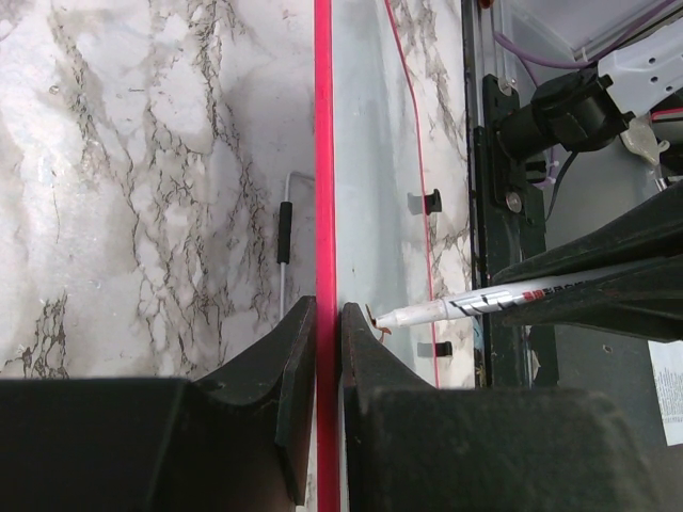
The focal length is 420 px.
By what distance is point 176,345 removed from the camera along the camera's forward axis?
0.29m

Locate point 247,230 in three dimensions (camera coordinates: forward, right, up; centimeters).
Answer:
(33.4, -7.8, 2.4)

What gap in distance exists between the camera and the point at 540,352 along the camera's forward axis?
20.10 inches

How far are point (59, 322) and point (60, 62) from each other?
18.0cm

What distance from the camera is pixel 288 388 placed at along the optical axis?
80 mm

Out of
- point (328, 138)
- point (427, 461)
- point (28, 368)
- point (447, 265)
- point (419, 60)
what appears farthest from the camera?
point (419, 60)

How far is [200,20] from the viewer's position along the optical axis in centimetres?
35.4

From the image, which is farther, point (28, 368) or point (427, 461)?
point (28, 368)

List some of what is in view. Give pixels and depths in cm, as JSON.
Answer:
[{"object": "board", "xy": [368, 160], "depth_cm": 20.7}]

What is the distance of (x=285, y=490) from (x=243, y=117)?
0.33 metres

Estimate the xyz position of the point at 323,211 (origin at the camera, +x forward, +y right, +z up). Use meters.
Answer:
(0.144, -0.007, 0.017)

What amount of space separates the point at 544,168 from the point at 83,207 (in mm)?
567

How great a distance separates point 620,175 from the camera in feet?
2.50

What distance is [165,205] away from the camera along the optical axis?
304mm

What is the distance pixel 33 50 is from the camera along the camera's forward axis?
279 millimetres

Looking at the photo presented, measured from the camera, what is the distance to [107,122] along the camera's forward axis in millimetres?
294

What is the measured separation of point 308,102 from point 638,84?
1.084 feet

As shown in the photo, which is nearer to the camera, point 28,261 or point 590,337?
point 28,261
